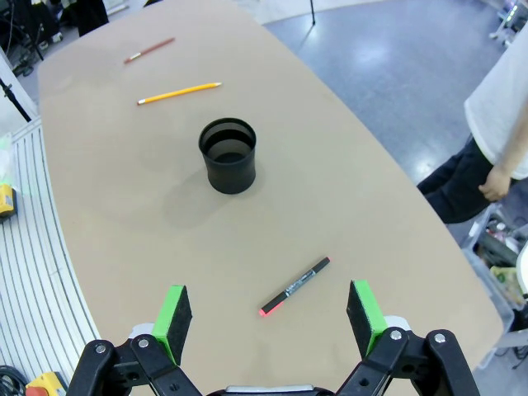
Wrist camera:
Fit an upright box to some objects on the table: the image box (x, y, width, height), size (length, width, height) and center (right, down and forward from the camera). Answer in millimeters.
1. black cup: [199, 118, 57, 76]; [88, 81, 93]; [-53, -60, 466] mm

